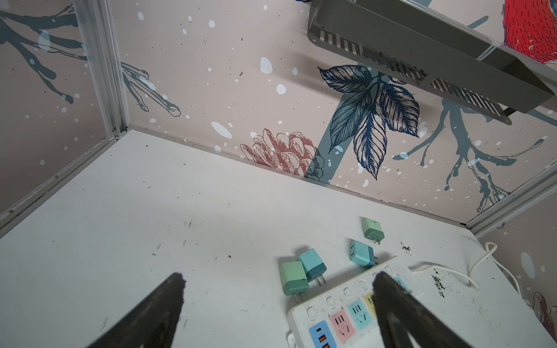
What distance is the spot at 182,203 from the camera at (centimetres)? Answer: 41.0
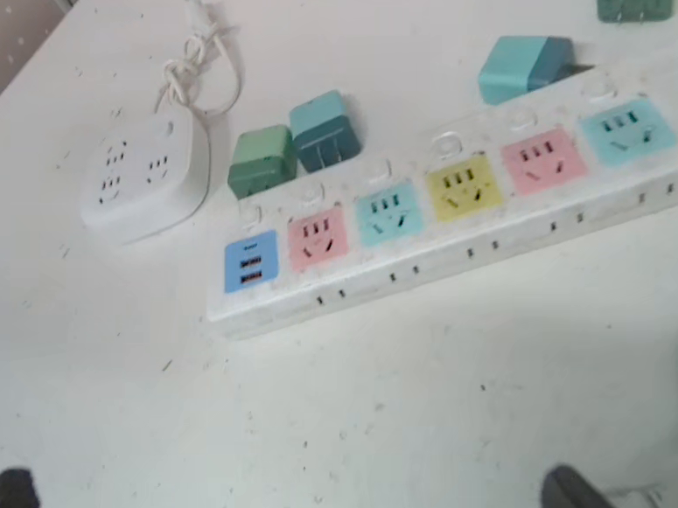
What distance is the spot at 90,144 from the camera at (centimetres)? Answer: 53.4
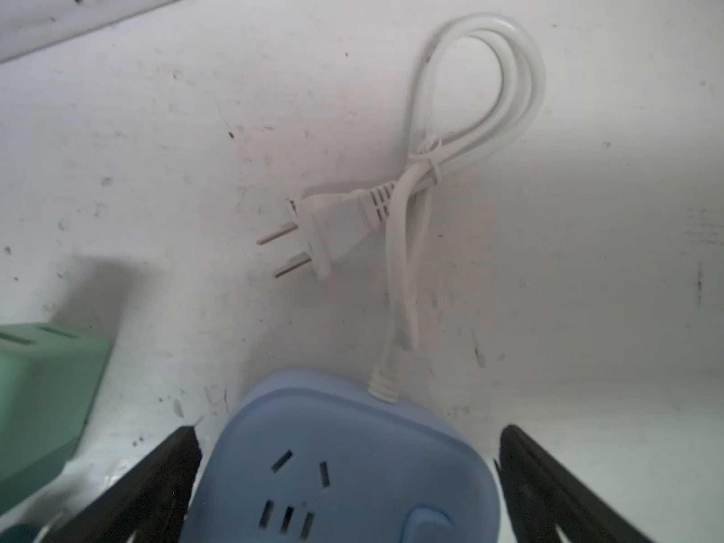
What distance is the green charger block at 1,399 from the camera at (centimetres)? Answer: 7.5
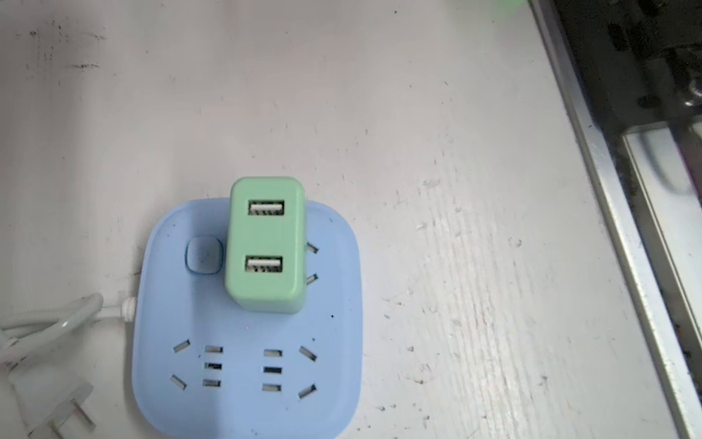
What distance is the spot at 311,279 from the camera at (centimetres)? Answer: 18.4
